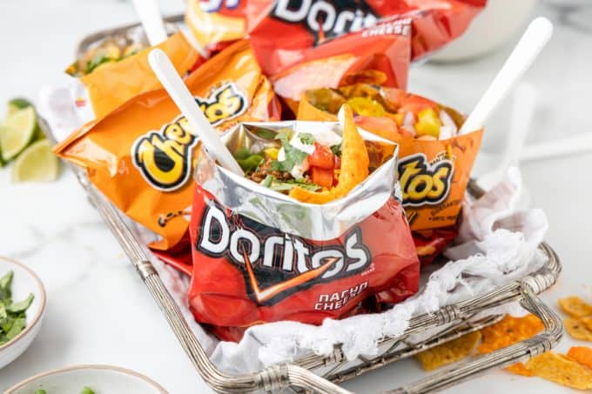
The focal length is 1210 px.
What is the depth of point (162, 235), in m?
0.845
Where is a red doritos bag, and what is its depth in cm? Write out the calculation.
Pixel: (297, 241)
Opposite edges: (194, 257), (407, 223)
Size in the image = √((407 - 194)² + (257 - 223)²) = 216 px
Physical size ≈ 13.0 cm
Distance = focal length × physical size / size in the image = 1210 × 13.0 / 216 = 72.8 cm
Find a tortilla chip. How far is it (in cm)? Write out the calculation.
Pixel: (348, 164)
Opposite edges: (321, 203), (359, 132)
Size in the image = √((359 - 321)² + (203 - 132)²) = 81 px
Physical size ≈ 4.7 cm
Distance = focal length × physical size / size in the image = 1210 × 4.7 / 81 = 70.2 cm
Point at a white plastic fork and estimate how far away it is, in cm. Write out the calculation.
Pixel: (191, 110)
Opposite edges: (151, 50), (239, 175)
Size in the image = √((239 - 151)² + (175 - 50)²) = 153 px
Physical size ≈ 9.2 cm
Distance = focal length × physical size / size in the image = 1210 × 9.2 / 153 = 72.8 cm
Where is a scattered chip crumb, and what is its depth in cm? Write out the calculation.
Pixel: (448, 351)
Opposite edges: (421, 363), (481, 337)
Size in the image = √((481 - 421)² + (363 - 337)²) = 65 px
Physical size ≈ 4.2 cm
Distance = focal length × physical size / size in the image = 1210 × 4.2 / 65 = 78.2 cm
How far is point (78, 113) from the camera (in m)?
0.893
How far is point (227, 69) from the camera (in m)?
0.899
